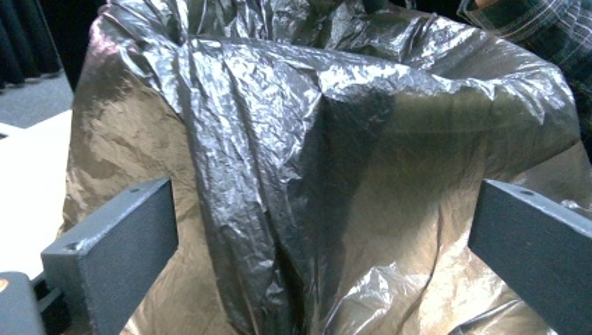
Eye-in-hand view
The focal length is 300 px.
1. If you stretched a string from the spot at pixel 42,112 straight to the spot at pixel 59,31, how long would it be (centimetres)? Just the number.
72.1
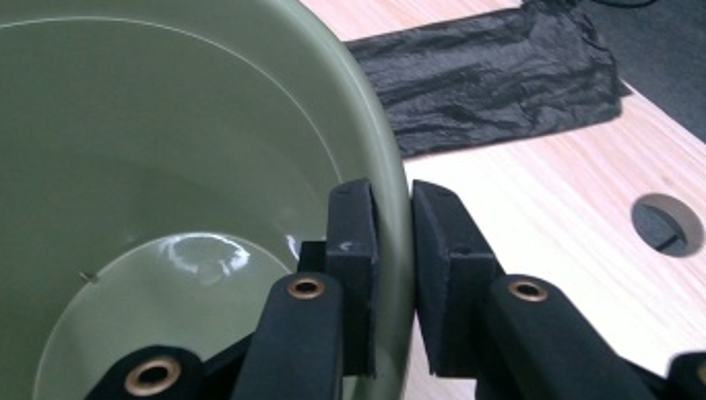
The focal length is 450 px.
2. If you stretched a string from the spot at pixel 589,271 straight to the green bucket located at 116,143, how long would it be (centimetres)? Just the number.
29.5
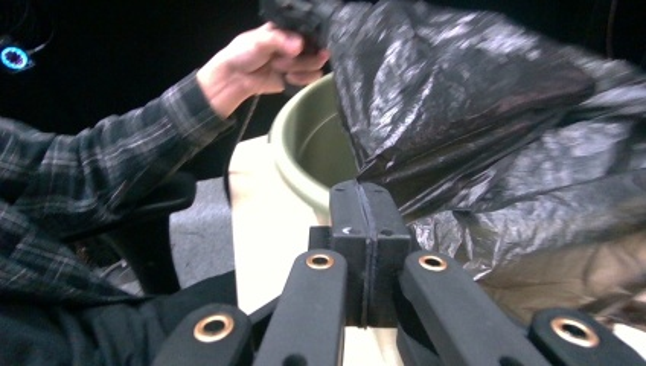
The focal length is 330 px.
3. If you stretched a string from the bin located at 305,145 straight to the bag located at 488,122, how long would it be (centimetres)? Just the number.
12.6
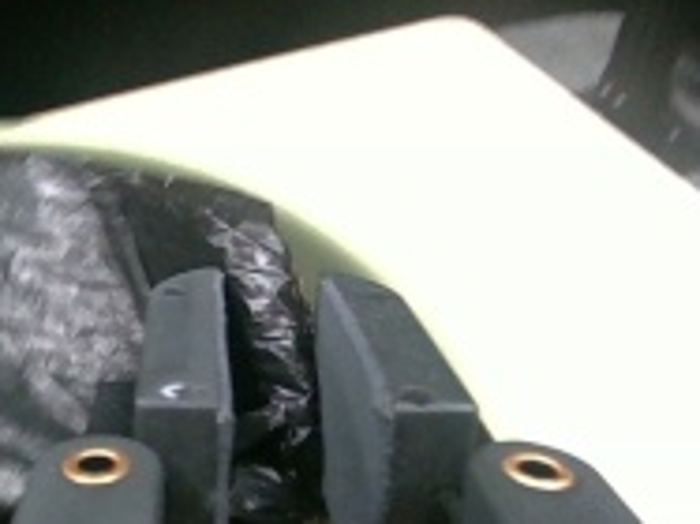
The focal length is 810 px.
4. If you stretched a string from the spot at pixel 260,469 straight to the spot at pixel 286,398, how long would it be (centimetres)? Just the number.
1.2
